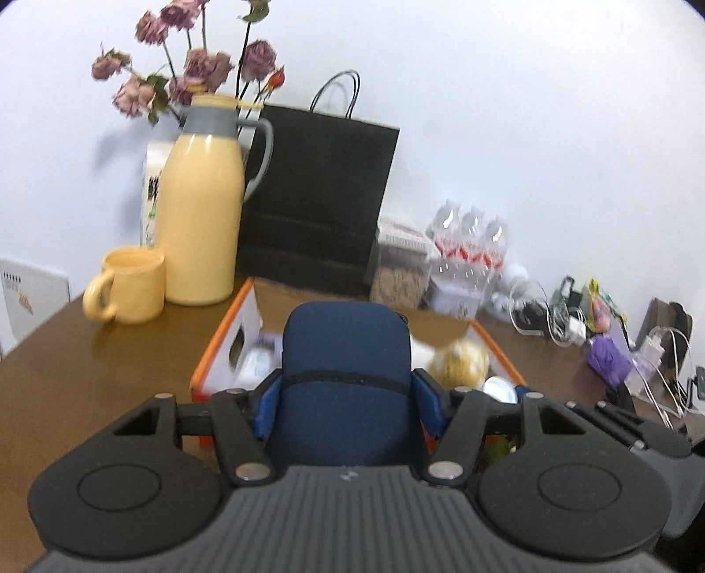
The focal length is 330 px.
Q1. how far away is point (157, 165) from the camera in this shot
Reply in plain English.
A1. It's 44.7 cm away.

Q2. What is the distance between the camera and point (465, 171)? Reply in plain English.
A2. Estimated at 65.0 cm.

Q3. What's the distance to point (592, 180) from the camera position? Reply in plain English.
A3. Estimated at 65.4 cm.

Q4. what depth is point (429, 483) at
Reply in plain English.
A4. 5.6 cm from the camera.

